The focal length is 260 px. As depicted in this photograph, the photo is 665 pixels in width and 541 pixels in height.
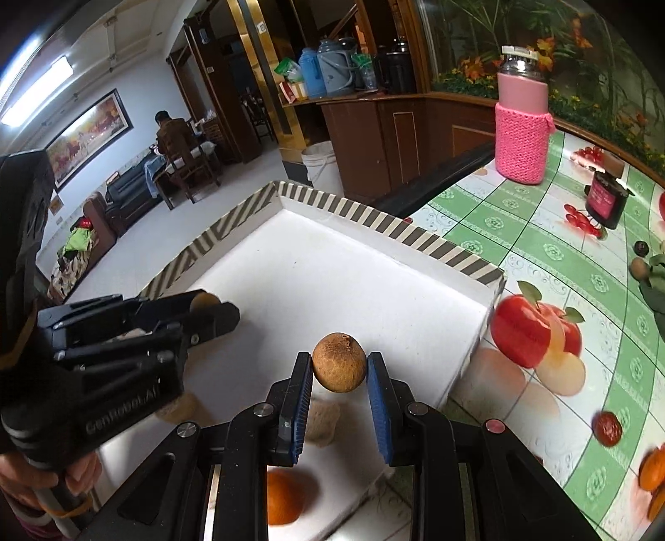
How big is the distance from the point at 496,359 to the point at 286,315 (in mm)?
148

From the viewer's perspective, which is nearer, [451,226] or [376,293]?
[376,293]

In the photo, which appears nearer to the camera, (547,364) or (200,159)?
(547,364)

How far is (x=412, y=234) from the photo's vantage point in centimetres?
16.9

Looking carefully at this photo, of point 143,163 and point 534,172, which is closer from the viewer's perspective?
point 534,172

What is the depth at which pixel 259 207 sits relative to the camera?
23.7 centimetres

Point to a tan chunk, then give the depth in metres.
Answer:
(322, 420), 0.121 metres

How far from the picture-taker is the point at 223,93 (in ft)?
7.60

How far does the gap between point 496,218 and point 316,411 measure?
0.802 feet

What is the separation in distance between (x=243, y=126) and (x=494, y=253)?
12.382 feet

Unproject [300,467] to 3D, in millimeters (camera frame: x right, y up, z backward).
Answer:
(-19, -96, -121)

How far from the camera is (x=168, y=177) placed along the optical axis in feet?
8.43

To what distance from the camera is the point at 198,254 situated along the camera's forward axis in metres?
0.21

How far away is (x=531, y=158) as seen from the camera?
0.21m

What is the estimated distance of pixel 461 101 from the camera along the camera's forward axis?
0.78 metres

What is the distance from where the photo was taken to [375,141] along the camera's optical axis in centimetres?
115.8

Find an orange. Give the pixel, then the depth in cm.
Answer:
(285, 495), 9.4 cm

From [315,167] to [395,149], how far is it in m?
0.65

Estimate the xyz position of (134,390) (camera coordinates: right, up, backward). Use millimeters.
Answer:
(-68, -32, -63)
